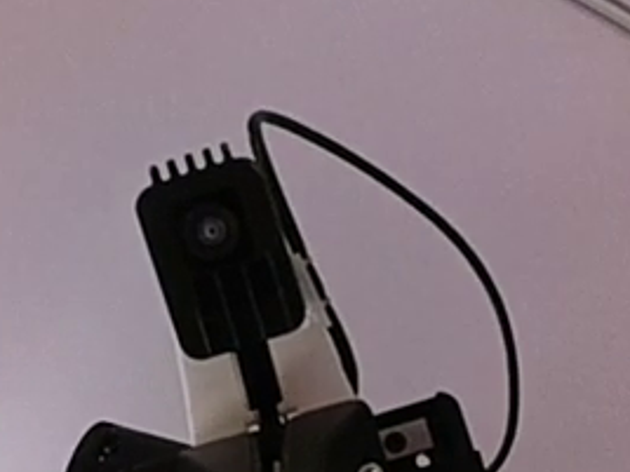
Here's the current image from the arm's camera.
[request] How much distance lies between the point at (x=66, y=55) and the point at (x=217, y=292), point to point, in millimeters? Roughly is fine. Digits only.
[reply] 617
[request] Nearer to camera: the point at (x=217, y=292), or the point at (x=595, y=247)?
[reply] point at (x=217, y=292)
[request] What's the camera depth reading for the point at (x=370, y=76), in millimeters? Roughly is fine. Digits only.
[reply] 775
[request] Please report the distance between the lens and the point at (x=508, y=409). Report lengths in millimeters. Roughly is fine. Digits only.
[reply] 732
